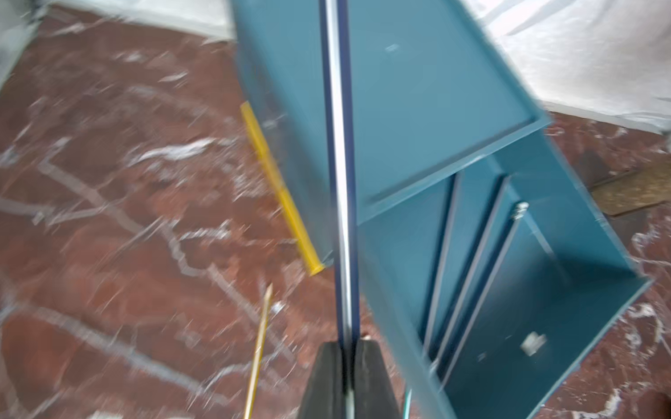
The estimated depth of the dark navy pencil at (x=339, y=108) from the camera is 3 in.
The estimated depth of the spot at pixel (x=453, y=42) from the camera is 9 in.
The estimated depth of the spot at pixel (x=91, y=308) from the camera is 13 in.
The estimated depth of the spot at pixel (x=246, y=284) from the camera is 14 in.
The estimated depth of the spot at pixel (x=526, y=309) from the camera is 10 in.
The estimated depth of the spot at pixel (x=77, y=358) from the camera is 13 in.
